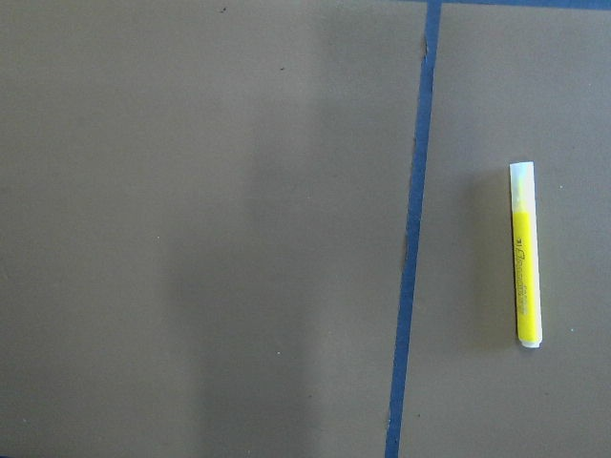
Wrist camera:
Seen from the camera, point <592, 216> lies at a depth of 320mm.
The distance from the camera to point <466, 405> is 331mm.
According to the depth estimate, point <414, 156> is 331mm from the camera.
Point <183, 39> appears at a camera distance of 345mm.
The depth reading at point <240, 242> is 344mm.
